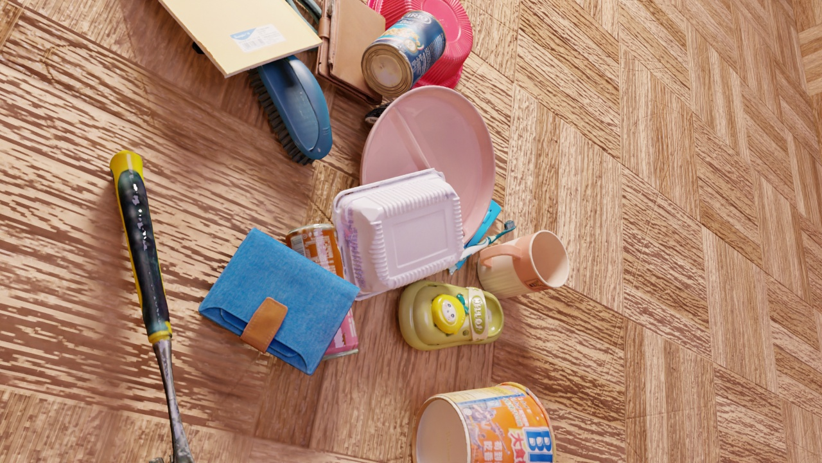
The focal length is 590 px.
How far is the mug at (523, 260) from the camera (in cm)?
84.3
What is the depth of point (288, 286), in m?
0.582
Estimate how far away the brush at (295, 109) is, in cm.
69.1
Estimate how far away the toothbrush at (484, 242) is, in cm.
86.7
